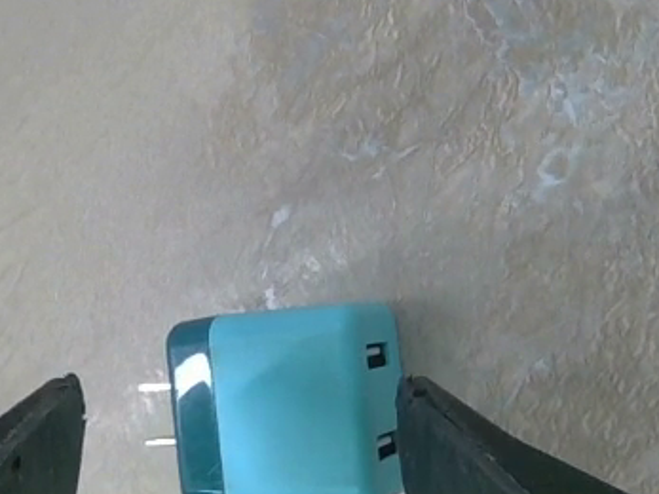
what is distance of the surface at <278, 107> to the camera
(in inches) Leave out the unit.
8

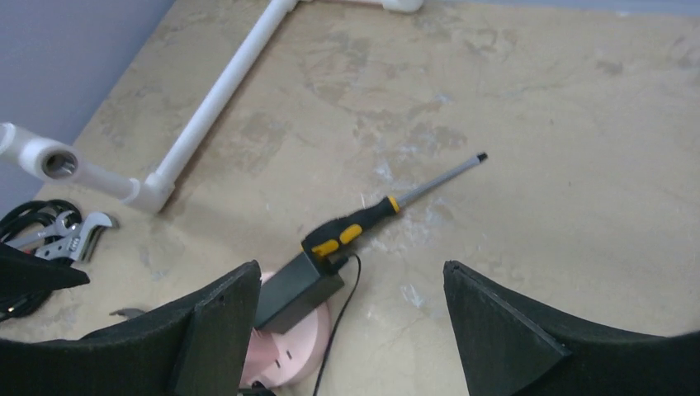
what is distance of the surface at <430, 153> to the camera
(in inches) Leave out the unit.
14

